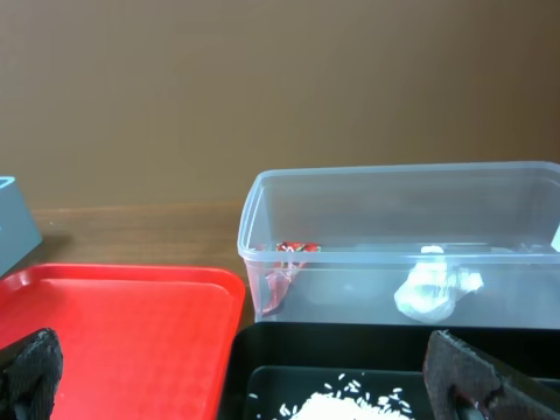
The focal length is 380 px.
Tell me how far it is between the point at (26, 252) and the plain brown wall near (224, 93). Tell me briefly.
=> 0.367 m
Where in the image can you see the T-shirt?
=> I can't spot any T-shirt.
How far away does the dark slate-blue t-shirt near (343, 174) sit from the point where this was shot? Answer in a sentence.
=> I can't see the dark slate-blue t-shirt here.
